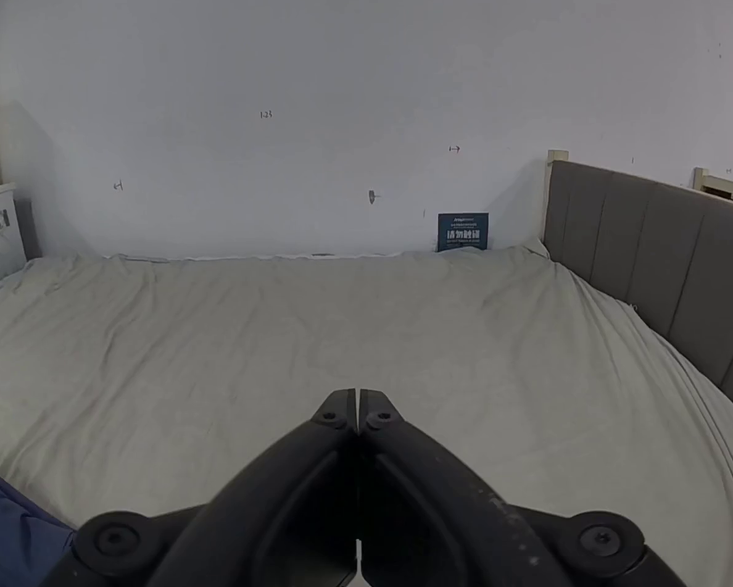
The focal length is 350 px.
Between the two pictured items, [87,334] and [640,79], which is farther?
[640,79]

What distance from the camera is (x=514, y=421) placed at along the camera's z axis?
0.445m

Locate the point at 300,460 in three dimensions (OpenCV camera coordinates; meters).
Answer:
(-0.015, 0.039, 0.076)

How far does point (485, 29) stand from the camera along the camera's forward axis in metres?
0.859

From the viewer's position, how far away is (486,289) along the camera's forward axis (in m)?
0.818

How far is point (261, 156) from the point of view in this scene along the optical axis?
3.439 feet

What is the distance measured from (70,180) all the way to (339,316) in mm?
1322

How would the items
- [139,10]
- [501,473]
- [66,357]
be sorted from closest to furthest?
1. [501,473]
2. [66,357]
3. [139,10]

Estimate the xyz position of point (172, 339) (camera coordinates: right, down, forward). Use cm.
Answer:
(-38.5, 10.3, 63.3)

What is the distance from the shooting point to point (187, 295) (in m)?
0.828

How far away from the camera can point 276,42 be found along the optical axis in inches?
34.84

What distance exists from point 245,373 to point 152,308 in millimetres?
373

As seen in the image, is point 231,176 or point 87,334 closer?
point 87,334

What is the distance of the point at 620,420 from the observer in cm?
39.9

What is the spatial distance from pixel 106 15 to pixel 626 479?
6.139 feet

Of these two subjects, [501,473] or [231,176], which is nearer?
[501,473]

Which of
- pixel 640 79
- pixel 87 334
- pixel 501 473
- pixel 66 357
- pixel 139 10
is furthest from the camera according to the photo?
pixel 640 79

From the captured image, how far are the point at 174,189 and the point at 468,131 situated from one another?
3.409 ft

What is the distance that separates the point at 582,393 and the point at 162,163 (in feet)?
4.440

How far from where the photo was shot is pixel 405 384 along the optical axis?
53.8 centimetres

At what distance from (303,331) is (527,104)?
99.3 cm

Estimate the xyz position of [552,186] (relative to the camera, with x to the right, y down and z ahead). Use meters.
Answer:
(0.590, -0.321, 0.967)

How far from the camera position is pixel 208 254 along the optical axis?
1192 mm
